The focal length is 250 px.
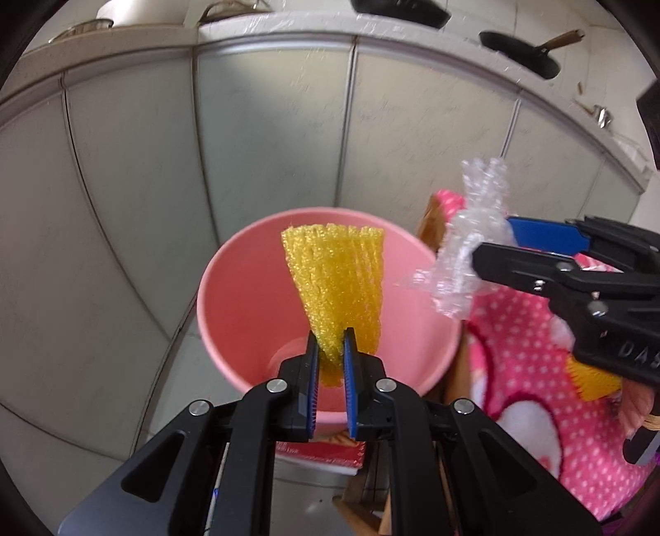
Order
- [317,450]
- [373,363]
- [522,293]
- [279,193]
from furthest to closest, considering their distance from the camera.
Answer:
[279,193] → [317,450] → [522,293] → [373,363]

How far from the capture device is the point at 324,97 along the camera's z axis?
44.9 centimetres

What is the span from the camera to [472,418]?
0.06 metres

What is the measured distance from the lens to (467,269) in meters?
0.11

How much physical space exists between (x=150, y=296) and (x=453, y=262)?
582 millimetres

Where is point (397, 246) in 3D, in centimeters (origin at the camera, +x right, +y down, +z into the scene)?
(7.2, -2.7, 26.8)

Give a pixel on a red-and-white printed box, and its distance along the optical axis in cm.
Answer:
[326, 452], 28.7 cm

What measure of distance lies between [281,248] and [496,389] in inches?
9.74

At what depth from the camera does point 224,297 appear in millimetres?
212

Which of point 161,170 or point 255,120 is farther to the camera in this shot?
point 255,120

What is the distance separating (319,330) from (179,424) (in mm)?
67

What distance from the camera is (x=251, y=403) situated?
6.6cm

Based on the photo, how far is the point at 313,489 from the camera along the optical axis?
0.40 m

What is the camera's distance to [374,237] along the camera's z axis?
0.12 meters

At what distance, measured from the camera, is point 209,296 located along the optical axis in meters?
0.18

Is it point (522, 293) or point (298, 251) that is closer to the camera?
point (298, 251)

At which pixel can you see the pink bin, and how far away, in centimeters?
(231, 289), 22.8 centimeters

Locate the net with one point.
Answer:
(337, 288)

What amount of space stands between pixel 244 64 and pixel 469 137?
1.748ft

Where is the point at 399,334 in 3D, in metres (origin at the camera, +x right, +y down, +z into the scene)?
(0.083, 0.076, 0.295)
